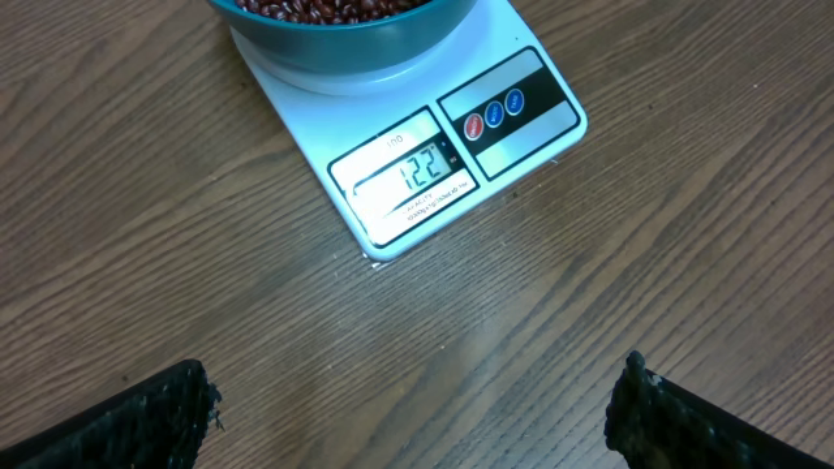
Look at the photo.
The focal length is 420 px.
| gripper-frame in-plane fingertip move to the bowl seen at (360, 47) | left by 24 millimetres, up by 65 millimetres |
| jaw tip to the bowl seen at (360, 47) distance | 139 millimetres |
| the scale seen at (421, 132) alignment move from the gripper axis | right by 2 millimetres, up by 20 millimetres |
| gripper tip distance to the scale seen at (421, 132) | 168 millimetres |
